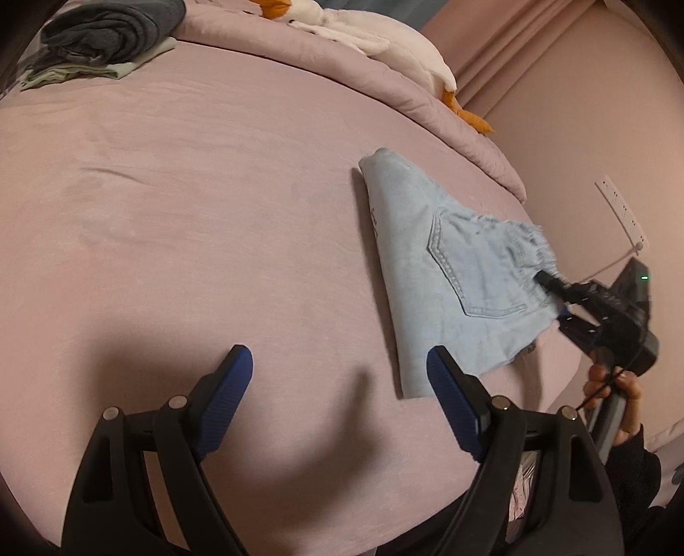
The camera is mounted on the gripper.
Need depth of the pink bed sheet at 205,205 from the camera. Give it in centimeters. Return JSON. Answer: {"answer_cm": 14.8}
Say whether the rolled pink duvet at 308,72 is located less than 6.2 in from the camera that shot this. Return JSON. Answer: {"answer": false}
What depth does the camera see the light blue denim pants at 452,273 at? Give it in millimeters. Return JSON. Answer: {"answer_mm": 184}
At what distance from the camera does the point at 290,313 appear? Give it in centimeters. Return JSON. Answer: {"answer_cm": 14.6}
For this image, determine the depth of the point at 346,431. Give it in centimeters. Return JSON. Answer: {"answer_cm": 12.4}
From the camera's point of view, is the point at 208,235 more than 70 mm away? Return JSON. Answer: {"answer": true}
